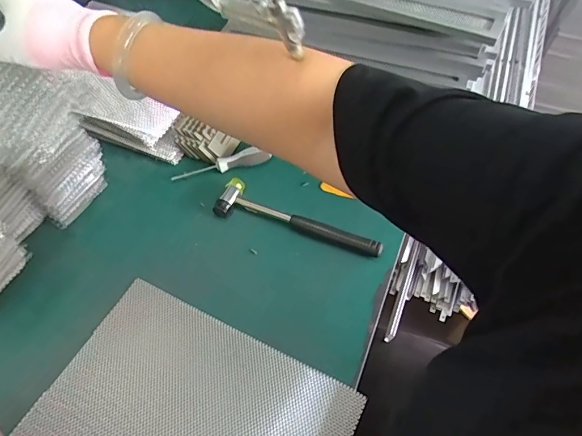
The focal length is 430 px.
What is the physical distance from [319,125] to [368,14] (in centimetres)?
22.8

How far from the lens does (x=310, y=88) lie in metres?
0.319

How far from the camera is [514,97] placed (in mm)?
1024

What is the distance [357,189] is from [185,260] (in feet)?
1.209

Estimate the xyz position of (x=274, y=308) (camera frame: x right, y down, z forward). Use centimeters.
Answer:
(-2.4, 13.3, 62.3)

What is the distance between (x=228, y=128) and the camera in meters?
0.363

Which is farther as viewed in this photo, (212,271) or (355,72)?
(212,271)

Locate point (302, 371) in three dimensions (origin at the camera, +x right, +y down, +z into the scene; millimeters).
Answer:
(13, 180, 498)

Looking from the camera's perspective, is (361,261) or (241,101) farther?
(361,261)

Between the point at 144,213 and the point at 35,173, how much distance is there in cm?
15.6

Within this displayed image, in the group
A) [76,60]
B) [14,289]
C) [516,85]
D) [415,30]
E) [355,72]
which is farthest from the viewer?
[516,85]

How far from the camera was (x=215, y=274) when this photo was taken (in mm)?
616

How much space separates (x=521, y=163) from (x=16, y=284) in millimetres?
614

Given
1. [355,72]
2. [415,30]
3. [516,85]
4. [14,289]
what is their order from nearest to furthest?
[355,72], [415,30], [14,289], [516,85]

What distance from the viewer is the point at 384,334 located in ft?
2.325

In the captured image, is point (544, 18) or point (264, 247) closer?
point (264, 247)

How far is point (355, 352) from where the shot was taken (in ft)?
2.039

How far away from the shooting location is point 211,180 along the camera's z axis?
2.163 ft

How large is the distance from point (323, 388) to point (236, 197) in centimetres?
29.1

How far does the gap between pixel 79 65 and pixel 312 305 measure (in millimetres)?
416

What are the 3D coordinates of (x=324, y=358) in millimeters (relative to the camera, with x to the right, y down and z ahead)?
(50, 210, 633)

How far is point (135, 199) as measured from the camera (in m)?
0.645

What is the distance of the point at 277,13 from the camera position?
28.6 cm
